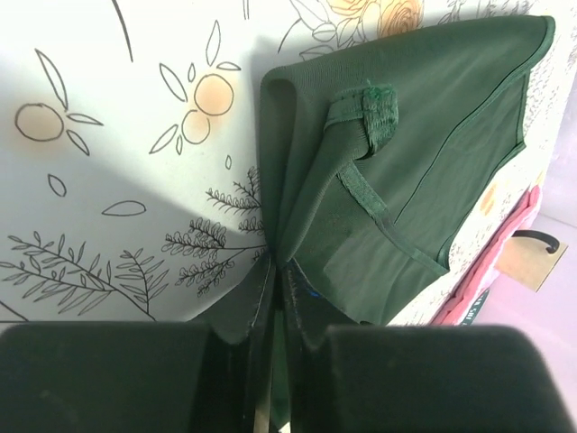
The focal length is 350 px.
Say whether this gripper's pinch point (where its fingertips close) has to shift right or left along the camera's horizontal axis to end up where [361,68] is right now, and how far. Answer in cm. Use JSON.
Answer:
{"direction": "right", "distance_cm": 2.9}

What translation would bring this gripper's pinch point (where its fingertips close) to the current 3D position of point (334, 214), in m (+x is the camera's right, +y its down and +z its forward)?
(0.025, -0.020, 0.008)

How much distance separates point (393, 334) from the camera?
0.03 m

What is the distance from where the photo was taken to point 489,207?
1.392 feet

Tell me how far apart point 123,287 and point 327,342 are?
9.0 cm

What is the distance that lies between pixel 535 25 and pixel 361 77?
0.479 ft

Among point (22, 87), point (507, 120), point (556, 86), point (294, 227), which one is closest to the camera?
point (22, 87)

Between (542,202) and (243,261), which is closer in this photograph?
(243,261)

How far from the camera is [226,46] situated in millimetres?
92

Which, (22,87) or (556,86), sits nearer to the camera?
(22,87)

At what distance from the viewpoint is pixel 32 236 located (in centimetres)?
8.1

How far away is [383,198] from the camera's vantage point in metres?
0.20

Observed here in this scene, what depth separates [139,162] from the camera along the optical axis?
0.09 meters

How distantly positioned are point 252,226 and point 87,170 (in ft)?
0.21

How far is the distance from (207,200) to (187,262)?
23 mm

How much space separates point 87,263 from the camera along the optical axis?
0.09 metres

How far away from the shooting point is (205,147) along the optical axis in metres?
0.10

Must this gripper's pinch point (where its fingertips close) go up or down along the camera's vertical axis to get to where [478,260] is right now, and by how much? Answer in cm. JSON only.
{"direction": "down", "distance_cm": 4.5}

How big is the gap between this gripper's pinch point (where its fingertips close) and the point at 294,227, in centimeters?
2.3

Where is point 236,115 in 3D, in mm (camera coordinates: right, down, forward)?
(-13, -31, 105)

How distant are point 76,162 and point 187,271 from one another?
5.4cm

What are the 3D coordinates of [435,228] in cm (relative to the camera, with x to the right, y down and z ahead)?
(12.8, 0.7, 29.3)

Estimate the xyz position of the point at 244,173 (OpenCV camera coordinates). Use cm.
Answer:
(-1.2, -1.5, 11.8)

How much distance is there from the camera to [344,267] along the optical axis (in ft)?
0.64

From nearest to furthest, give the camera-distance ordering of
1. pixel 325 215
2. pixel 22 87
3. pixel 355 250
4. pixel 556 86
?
pixel 22 87 < pixel 325 215 < pixel 355 250 < pixel 556 86

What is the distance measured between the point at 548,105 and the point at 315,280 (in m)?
0.38

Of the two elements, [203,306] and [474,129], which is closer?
[203,306]
